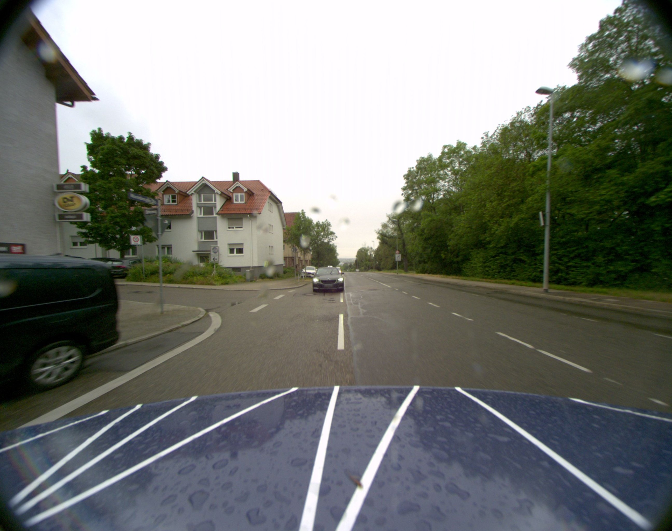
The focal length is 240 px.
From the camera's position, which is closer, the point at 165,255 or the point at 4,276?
the point at 4,276

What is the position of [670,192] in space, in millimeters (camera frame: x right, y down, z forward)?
(12251, -2760, 8668)

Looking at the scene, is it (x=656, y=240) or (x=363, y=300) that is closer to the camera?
(x=363, y=300)

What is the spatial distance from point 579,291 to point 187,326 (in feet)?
52.5

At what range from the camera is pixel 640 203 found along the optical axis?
36.0 feet

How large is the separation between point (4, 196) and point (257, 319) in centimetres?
834

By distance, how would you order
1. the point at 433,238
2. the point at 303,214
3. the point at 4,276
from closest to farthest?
1. the point at 4,276
2. the point at 303,214
3. the point at 433,238

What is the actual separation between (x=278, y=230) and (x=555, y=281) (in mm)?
29340

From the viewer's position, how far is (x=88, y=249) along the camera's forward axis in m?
24.4

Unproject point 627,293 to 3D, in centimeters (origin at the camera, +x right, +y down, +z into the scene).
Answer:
(1188, 105, 965)

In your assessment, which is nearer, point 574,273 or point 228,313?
point 228,313

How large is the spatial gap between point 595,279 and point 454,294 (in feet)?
30.3

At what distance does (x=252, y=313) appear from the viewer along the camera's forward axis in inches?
345

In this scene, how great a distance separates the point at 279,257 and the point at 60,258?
82.4 feet

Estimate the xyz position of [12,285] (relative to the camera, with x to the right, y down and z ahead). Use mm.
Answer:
(-3988, 208, 2900)

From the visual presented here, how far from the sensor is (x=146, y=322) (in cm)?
721

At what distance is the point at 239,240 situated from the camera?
24.7 meters

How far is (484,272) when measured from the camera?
21.9 meters

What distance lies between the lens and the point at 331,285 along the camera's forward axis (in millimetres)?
13535

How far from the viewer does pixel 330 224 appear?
141ft

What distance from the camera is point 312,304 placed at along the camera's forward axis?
10.3 m

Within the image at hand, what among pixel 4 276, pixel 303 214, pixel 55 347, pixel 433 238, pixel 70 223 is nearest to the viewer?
pixel 4 276

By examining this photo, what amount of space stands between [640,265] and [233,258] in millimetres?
28943
